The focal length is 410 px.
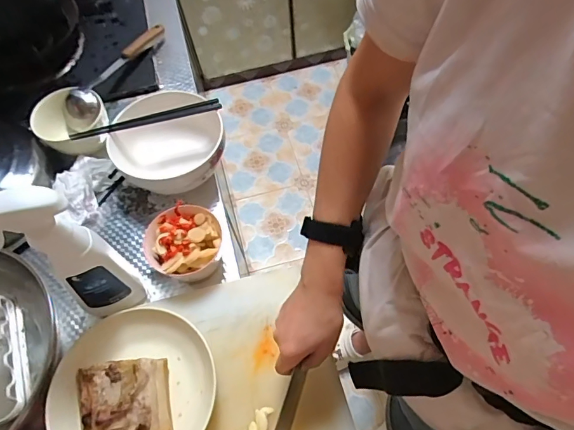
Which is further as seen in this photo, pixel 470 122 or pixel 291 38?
pixel 291 38

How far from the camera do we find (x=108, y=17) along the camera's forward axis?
3.146 feet

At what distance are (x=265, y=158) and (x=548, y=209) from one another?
1.56 m

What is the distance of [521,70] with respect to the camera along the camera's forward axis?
0.18 metres

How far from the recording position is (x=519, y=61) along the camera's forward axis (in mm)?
184

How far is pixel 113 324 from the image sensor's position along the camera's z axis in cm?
55.0

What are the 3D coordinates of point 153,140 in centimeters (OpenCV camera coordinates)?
(-22.9, -12.7, 72.6)

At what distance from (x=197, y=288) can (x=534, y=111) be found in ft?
1.68

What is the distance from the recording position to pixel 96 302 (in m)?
0.56

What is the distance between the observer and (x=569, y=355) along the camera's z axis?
19.2 cm

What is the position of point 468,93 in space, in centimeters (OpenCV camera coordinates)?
(9.2, -6.1, 21.2)

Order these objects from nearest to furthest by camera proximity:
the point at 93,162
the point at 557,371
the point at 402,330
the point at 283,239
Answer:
1. the point at 557,371
2. the point at 402,330
3. the point at 93,162
4. the point at 283,239

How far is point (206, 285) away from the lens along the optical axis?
609 mm

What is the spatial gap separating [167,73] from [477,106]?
2.539 feet

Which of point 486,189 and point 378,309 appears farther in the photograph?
point 378,309

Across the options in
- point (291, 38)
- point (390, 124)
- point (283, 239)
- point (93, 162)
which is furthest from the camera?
point (291, 38)

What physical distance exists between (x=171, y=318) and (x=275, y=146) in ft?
4.19

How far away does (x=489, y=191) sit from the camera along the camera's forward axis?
0.21m

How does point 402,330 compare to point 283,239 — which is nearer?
point 402,330

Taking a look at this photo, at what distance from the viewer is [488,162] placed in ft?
0.68

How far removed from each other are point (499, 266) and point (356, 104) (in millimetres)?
213

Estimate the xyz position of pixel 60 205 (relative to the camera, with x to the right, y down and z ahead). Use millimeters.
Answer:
(-221, -9, 410)

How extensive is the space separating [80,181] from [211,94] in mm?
1396
